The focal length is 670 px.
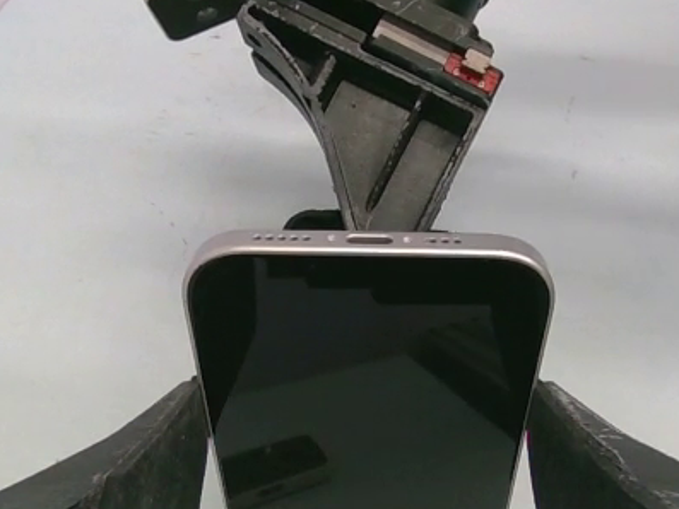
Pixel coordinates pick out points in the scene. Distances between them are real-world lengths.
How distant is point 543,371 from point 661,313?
0.237 ft

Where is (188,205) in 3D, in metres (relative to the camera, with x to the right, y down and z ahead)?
(-0.100, -0.032, 0.460)

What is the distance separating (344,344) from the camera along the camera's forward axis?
13.5cm

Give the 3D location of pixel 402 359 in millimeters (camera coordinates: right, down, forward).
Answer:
(13, 22, 136)

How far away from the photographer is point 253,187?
45.8 cm

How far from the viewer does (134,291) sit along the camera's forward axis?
16.80 inches

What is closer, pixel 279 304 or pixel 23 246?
pixel 279 304

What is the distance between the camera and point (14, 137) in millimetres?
539

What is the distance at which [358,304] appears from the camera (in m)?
0.130

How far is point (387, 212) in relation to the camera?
262 mm

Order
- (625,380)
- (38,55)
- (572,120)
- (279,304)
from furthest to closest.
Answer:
(38,55) → (572,120) → (625,380) → (279,304)

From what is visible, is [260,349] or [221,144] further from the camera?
[221,144]

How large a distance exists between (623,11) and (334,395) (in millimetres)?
454

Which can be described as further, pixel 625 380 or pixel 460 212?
pixel 460 212

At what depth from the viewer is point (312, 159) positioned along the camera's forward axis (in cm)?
46.2

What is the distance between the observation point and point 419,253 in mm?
125

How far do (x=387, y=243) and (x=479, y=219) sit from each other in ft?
0.955

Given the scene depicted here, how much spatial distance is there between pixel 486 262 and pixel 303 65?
0.164 metres

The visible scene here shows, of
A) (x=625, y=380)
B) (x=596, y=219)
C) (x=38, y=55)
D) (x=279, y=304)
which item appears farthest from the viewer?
(x=38, y=55)

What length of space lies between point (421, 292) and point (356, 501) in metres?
0.059

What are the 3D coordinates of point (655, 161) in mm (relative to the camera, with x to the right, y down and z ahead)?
(195, -57, 406)

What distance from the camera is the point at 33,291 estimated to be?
17.46 inches

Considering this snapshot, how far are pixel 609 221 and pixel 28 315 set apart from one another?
36.4 cm
